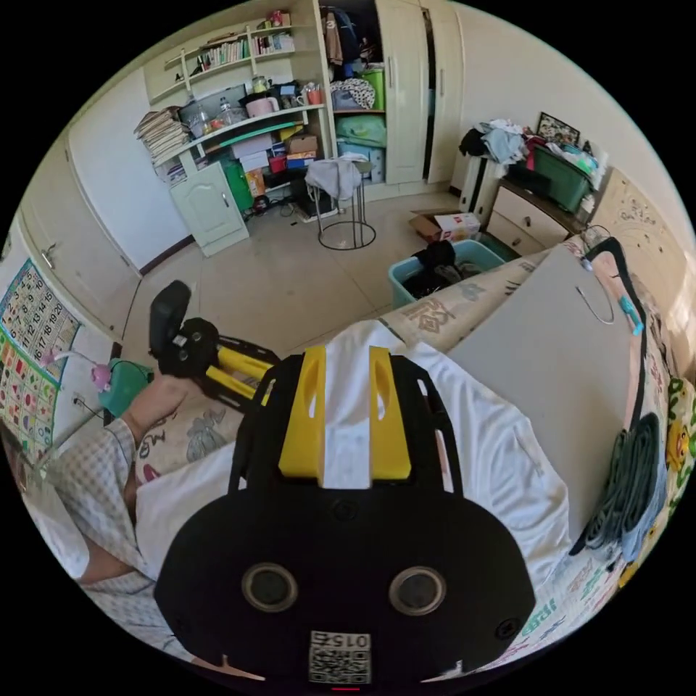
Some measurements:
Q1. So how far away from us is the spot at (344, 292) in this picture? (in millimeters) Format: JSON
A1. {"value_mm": 1259}

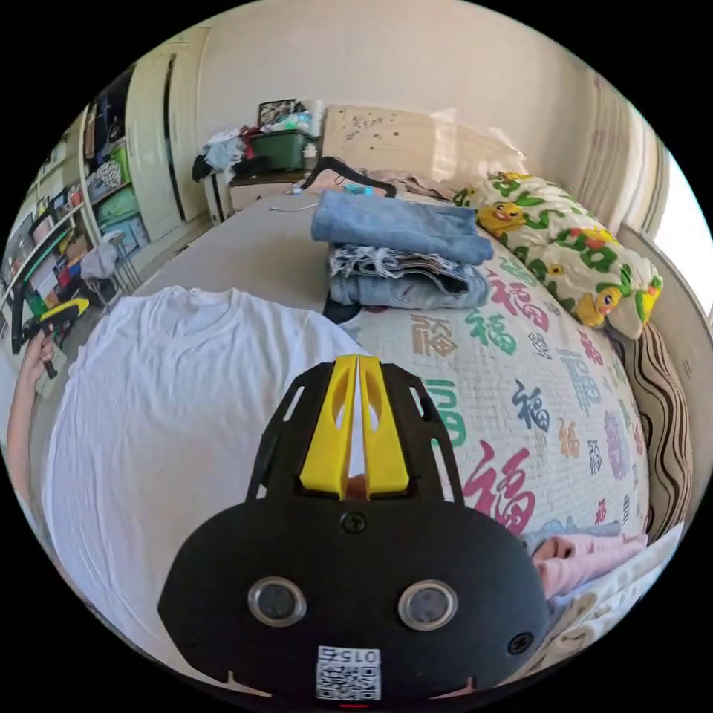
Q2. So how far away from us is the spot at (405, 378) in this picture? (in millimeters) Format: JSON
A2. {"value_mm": 100}

